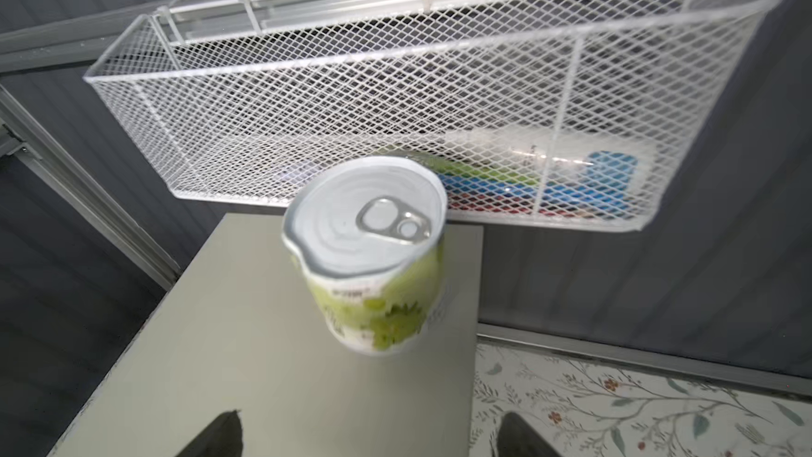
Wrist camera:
Prompt: What is the depth gap between the gripper fingertips and the can, along the approach direction only? A rough figure will do.
Response: About 50 millimeters

